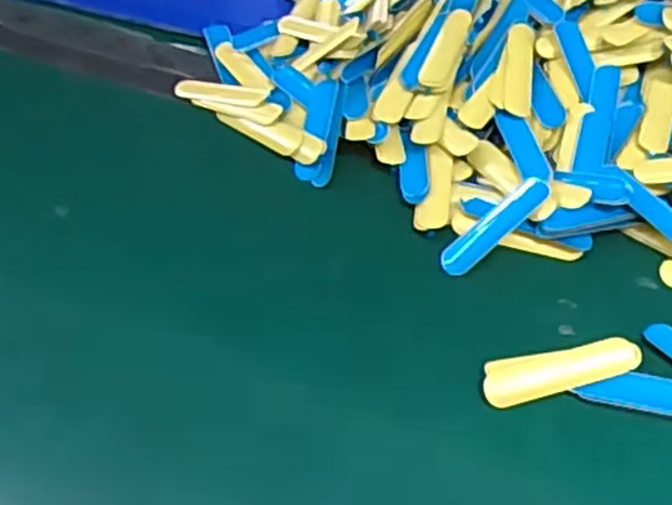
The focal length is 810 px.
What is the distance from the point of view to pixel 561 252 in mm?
364

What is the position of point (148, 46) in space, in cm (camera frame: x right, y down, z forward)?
(-11.0, -12.1, 48.9)

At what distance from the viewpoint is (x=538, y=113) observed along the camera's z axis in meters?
0.404

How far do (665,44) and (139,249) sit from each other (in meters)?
0.280

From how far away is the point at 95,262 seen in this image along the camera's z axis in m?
0.389

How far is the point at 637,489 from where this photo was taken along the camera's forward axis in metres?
0.298

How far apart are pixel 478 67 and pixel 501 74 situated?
13mm

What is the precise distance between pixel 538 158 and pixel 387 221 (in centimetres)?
7.9

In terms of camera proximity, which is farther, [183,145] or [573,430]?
[183,145]

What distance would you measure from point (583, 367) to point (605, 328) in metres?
0.026

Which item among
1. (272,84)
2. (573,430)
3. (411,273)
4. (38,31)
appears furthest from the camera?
(38,31)

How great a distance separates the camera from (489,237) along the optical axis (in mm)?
370

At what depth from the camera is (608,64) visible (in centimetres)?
40.9

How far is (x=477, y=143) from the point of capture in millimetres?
398

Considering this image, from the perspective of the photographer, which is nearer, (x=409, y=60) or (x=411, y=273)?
(x=411, y=273)

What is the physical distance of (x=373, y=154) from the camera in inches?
16.04

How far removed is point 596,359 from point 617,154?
0.370ft

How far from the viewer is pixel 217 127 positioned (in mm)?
436

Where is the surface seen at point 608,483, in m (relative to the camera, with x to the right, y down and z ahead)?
(0.104, 0.087, 0.301)

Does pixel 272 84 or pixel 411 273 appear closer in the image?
pixel 411 273

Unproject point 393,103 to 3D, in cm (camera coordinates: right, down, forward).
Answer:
(3.0, -7.7, 41.5)

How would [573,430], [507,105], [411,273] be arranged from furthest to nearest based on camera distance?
1. [507,105]
2. [411,273]
3. [573,430]

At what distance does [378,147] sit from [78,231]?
0.492 ft
